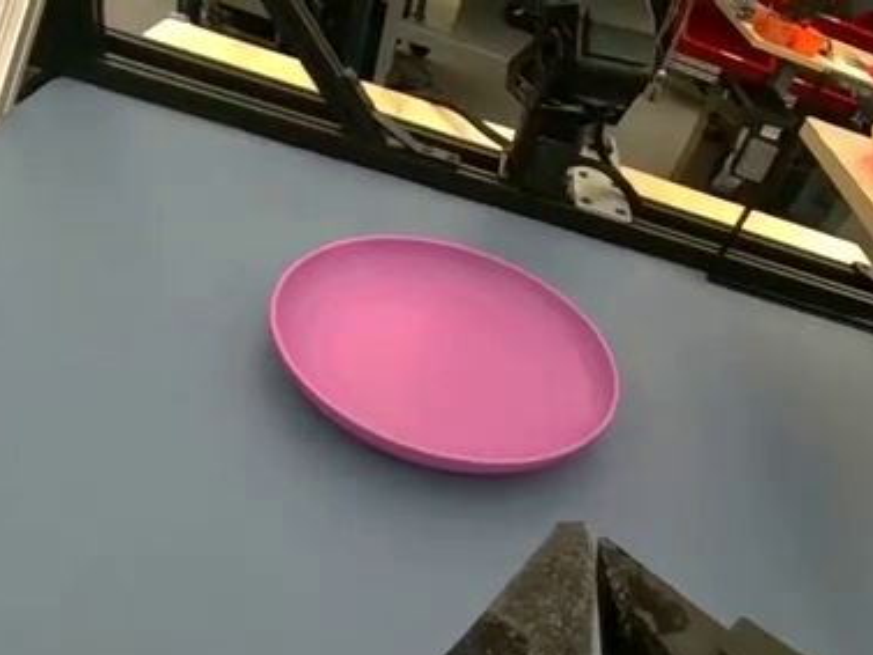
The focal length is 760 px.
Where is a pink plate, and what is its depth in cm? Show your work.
Pixel: (441, 350)
Opposite edges: (274, 299), (613, 411)
Apparent span = √((613 − 274)² + (411 − 299)²) = 357 px
Physical span ≈ 19.3 cm
Distance = focal length × physical span ÷ apparent span = 760 × 19.3 ÷ 357 = 41.1 cm
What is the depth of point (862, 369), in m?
0.59
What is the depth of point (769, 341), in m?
0.58
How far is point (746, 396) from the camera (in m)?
0.51
